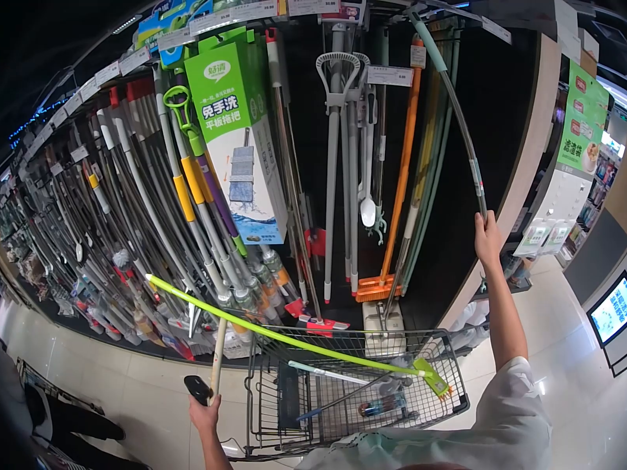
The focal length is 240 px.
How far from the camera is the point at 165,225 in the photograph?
85.2 centimetres

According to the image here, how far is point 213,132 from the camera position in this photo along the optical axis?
478 millimetres

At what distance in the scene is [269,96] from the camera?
0.582 metres

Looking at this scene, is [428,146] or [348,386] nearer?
[428,146]

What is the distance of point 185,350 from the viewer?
4.207 feet

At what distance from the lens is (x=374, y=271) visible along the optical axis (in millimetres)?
1280

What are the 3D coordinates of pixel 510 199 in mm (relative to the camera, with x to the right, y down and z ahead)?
(492, -96, 451)

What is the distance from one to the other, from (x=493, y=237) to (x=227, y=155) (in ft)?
2.106

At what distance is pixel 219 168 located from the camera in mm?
550

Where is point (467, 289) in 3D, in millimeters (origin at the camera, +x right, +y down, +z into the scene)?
(544, 193, 713)

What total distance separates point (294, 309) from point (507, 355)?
1.064m

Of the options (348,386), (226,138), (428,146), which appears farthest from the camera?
(348,386)

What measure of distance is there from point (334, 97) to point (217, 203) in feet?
1.700

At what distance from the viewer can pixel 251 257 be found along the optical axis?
106.9 cm

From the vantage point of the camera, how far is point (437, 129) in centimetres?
68.0

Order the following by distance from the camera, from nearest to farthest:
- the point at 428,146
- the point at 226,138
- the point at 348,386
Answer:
the point at 226,138, the point at 428,146, the point at 348,386

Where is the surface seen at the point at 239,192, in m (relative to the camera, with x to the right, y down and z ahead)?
(-0.190, -0.108, 0.592)

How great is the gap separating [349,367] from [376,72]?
1194mm

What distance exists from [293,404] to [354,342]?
91.1cm

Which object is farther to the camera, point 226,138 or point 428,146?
point 428,146

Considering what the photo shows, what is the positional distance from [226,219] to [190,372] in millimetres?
1518

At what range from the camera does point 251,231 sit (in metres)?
0.682
